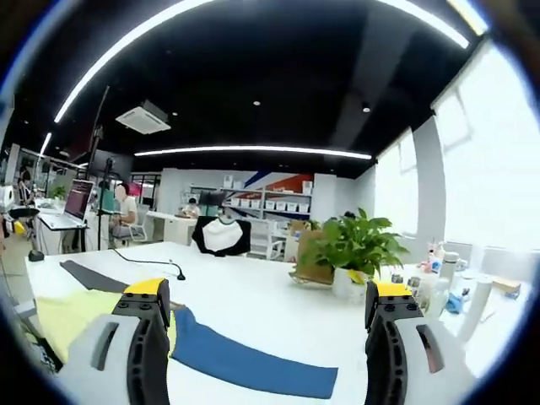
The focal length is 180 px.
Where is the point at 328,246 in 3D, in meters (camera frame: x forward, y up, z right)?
(0.613, -0.164, 0.222)

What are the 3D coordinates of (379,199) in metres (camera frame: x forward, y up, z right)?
(3.429, 0.058, 2.484)

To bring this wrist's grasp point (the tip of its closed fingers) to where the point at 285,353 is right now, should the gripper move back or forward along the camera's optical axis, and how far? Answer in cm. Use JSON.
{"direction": "forward", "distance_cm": 15.6}

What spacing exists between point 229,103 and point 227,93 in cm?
26.5

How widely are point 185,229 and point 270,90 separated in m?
3.17

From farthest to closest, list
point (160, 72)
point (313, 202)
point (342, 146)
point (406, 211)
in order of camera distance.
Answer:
1. point (313, 202)
2. point (342, 146)
3. point (406, 211)
4. point (160, 72)

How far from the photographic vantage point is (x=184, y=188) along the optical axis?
5.72 m

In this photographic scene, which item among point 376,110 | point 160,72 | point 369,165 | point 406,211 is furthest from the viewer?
point 369,165

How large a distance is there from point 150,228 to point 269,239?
2.83 m

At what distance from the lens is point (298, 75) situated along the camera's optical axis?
68.99 inches

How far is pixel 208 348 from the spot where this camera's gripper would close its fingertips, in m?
0.32

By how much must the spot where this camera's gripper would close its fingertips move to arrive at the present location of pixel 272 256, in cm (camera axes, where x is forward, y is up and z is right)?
(234.3, -73.0, 5.9)

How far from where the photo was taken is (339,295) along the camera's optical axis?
58.8cm

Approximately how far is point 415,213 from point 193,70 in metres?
3.68

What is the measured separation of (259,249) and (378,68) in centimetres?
281.0

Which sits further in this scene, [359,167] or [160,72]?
[359,167]

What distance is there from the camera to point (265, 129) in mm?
3259

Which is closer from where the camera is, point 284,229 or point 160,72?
point 160,72

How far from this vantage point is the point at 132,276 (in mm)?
499

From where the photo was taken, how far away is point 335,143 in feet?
11.28

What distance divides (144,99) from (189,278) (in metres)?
2.99

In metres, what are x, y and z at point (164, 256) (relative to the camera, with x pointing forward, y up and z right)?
(0.858, -0.313, -0.592)

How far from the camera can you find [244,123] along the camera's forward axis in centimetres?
308.2

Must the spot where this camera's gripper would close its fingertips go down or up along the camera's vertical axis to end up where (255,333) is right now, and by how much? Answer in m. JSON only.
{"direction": "down", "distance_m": 0.273}

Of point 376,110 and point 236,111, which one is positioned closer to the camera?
point 376,110

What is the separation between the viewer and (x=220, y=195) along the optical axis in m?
4.15

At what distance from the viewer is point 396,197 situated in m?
2.70
